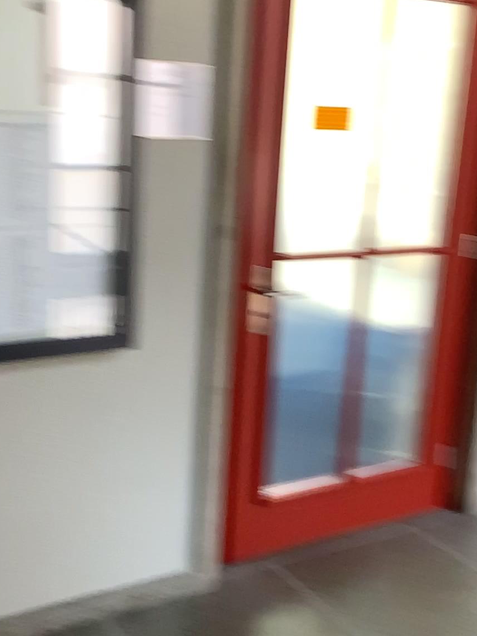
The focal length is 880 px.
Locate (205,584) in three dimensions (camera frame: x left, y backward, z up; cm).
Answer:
(11, -299, -90)

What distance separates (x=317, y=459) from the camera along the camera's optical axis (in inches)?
136

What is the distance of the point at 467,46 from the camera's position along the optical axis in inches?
130

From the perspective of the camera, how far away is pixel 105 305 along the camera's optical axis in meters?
2.62

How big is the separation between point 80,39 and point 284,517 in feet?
5.92

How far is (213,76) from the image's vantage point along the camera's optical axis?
2.66 metres

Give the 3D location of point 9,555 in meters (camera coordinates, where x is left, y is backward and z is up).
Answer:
(0.68, -2.62, -0.71)

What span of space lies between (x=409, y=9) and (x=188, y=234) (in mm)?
1204

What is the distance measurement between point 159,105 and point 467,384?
1854 mm

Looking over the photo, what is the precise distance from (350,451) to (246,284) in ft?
3.69

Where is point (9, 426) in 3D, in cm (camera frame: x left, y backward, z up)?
(66, -252, -31)

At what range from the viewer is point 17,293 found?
244 cm

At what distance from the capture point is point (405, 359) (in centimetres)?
363

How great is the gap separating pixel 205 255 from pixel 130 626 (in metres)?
1.18

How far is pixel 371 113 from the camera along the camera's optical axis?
3.02 metres

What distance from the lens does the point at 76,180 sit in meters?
2.47

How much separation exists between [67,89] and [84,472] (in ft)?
3.74

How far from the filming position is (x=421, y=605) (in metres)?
2.97

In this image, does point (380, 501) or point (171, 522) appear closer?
point (171, 522)
